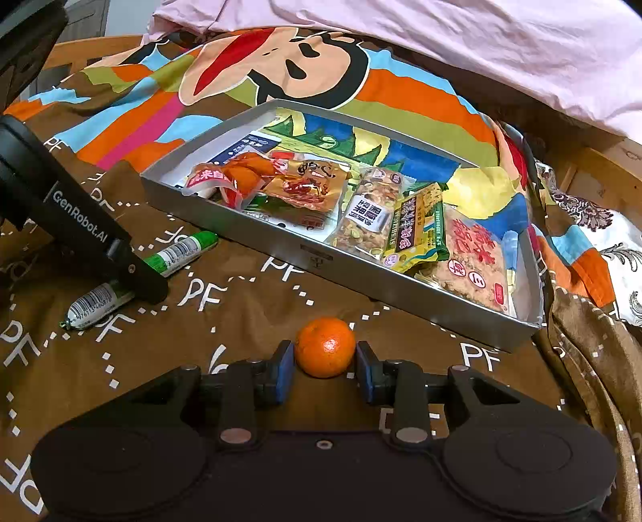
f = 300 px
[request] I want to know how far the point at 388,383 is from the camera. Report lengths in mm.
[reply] I'd say 98 millimeters.
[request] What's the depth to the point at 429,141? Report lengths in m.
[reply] Maybe 0.379 meters.
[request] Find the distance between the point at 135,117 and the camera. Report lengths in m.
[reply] That's 0.308 meters.
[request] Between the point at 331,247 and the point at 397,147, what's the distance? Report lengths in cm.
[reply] Best guess: 24.5 centimeters.
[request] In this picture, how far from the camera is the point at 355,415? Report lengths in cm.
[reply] The depth is 13.4 centimeters.
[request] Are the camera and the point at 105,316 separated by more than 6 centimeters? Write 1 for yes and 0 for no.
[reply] 1
